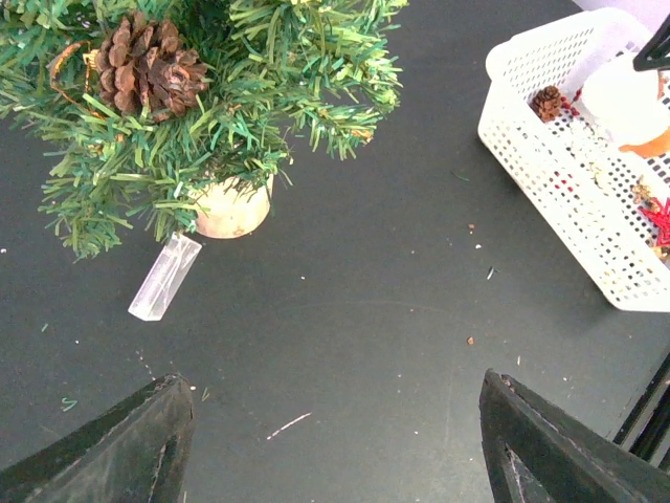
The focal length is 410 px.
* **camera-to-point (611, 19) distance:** 50.8 cm.
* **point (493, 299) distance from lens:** 43.6 cm.
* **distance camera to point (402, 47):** 55.8 cm.
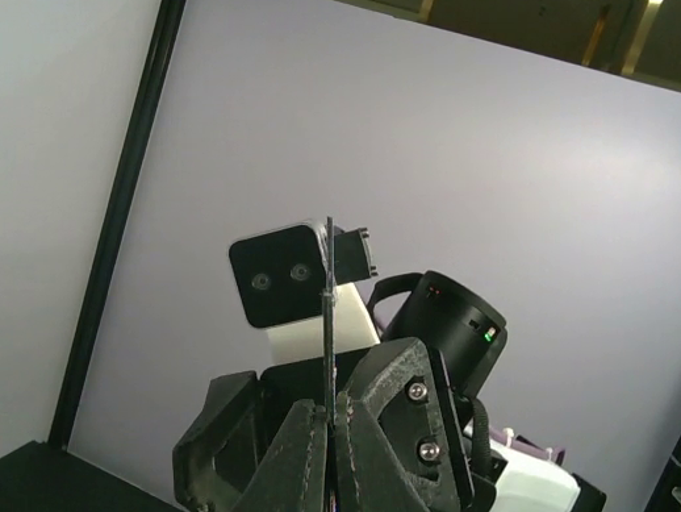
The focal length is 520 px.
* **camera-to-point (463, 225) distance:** 83.1 cm.
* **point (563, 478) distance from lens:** 45.6 cm.
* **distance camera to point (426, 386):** 20.3 cm.
